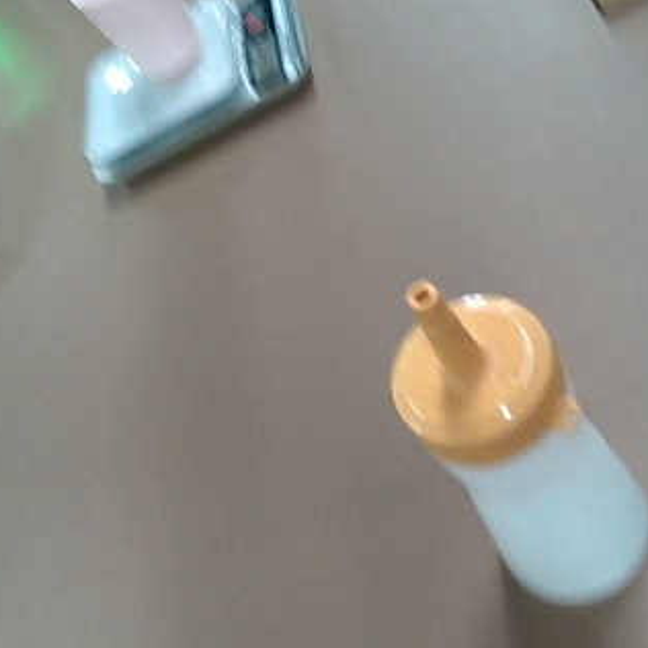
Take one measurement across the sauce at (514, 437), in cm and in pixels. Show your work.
True span ≈ 4.6 cm
Endpoints: (458, 478), (573, 396)
Apparent span = √((573 - 458)² + (478 - 396)²) = 141 px
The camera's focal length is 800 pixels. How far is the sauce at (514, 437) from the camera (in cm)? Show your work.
Distance = focal length · true span / apparent span = 800 · 4.6 / 141 = 26.1 cm
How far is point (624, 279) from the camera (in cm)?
42.2
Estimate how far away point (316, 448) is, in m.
0.461
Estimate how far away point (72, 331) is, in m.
0.615
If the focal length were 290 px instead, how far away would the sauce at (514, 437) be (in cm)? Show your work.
Distance = focal length · true span / apparent span = 290 · 4.6 / 141 = 9.5 cm
